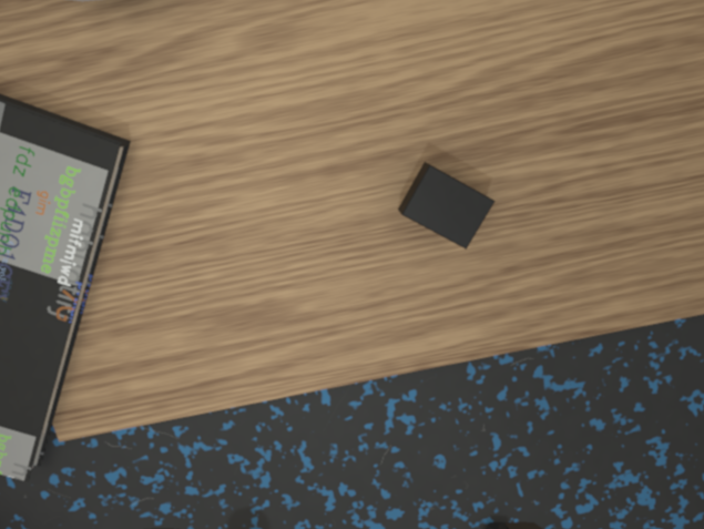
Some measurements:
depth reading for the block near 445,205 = 251 millimetres
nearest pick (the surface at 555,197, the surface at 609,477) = the surface at 555,197
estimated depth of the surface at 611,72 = 254 millimetres
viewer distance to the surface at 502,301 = 279 millimetres
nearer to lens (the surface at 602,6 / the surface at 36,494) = the surface at 602,6
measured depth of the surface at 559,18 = 248 millimetres
